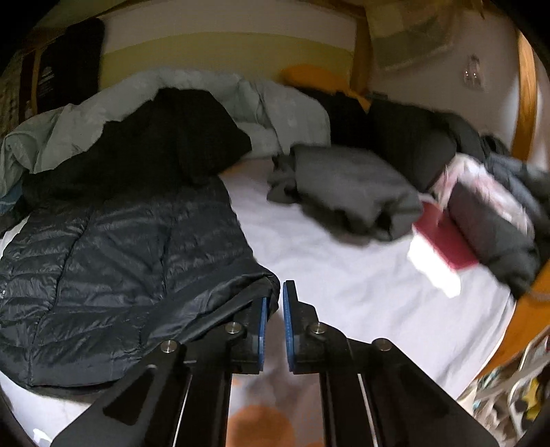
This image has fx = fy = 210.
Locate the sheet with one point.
column 344, row 292
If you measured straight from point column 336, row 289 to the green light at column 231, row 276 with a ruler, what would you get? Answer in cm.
Green light not found
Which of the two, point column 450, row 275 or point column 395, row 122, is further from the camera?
point column 395, row 122
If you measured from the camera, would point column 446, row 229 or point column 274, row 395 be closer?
point column 274, row 395
